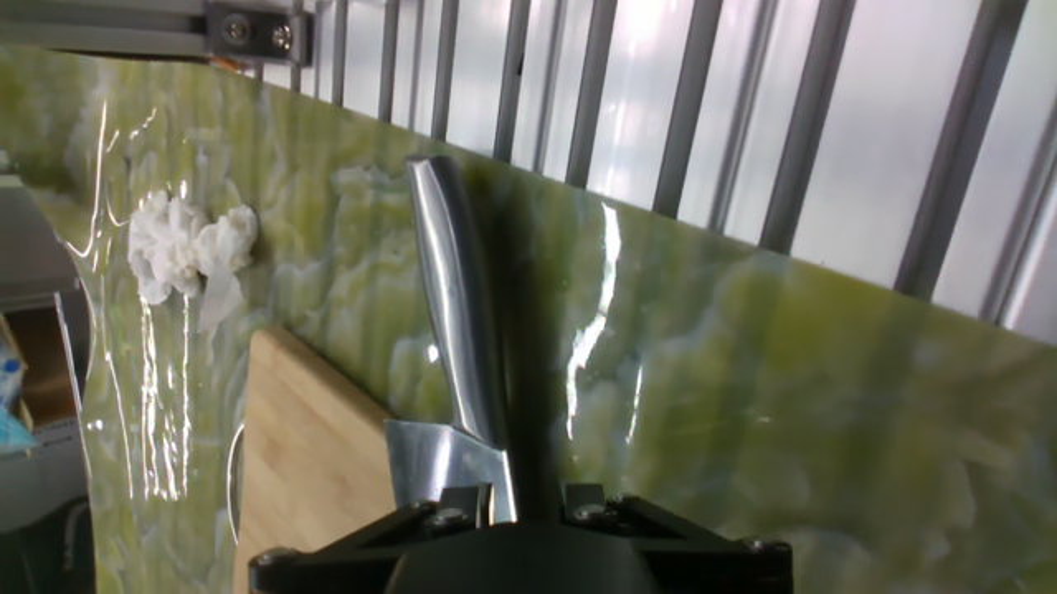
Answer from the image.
Suppose a bug flipped the camera feed horizontally. Would the handle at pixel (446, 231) then show up to the left or right of the white tissue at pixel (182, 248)?
1: right 2: left
-> 2
A laser rangefinder at the camera fires one pulse that strikes both the handle and the white tissue. Does the reflection off the handle come back later?
1: no 2: yes
-> 1
Compared with panning left, does panning the camera right carry more or less chance of the white tissue blocking the middle of the view?
1: less 2: more
-> 1
Suppose we store range-from-camera for the handle and the white tissue. Which gets the maximum of the two ranges, the handle or the white tissue?
1: the handle 2: the white tissue
-> 2
